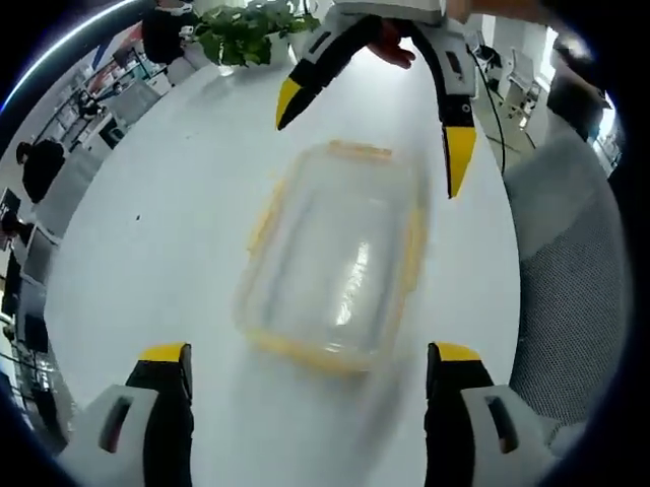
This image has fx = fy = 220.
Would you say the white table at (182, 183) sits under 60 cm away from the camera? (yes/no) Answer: Yes
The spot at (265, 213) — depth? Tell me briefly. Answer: About 25.2 cm.
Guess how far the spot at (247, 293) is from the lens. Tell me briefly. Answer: Estimated at 21.2 cm.
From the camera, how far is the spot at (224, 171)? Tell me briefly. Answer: The camera is 29.6 cm from the spot at (224, 171).
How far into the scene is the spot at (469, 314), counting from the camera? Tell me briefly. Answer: 17.5 cm or so.
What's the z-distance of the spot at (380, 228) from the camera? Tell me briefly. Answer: About 22.7 cm.
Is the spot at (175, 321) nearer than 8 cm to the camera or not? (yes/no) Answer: No
